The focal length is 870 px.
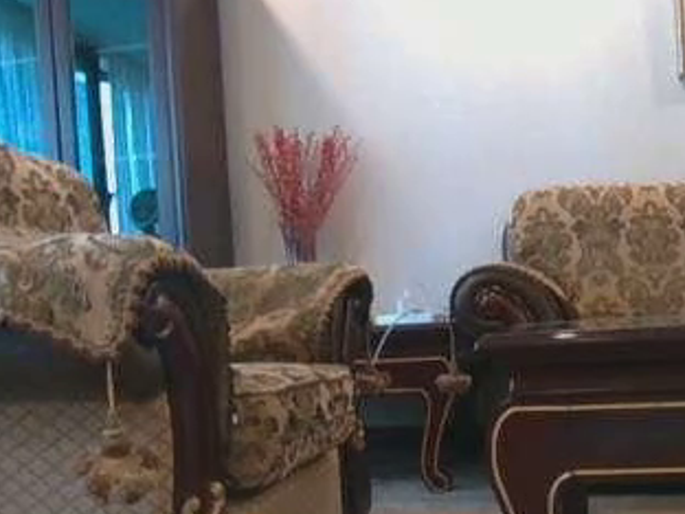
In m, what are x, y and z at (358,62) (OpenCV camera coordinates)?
(0.077, -0.771, 3.581)

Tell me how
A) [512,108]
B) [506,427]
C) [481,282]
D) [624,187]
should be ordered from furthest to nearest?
[512,108] → [624,187] → [481,282] → [506,427]

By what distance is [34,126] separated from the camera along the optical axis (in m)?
3.57

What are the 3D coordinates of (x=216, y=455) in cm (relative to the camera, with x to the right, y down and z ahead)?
(-18.5, 29.5, 128.6)

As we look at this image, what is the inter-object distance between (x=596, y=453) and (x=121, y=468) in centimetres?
62.5

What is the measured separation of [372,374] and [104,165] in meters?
1.71

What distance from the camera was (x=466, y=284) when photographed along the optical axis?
2.40 m

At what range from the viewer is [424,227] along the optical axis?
3454 millimetres

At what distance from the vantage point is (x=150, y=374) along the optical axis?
1.17 m

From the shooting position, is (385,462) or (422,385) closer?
(422,385)

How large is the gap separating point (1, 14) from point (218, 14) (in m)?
0.82

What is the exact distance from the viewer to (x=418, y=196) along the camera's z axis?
347.3cm

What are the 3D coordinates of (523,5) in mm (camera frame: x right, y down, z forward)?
(708, -969, 3404)

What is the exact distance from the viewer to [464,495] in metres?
2.46

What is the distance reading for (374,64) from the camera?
3.56 m

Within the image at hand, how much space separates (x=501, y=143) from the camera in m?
3.39

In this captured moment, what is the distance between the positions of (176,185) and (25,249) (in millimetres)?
2286

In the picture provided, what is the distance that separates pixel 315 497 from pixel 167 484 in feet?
1.97

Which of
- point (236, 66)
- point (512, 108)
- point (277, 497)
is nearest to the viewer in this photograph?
point (277, 497)

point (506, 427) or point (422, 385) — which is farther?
point (422, 385)

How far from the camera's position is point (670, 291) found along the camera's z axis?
283.7 centimetres

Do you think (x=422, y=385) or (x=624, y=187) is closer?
(x=422, y=385)

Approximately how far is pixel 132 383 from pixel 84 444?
4.95 inches
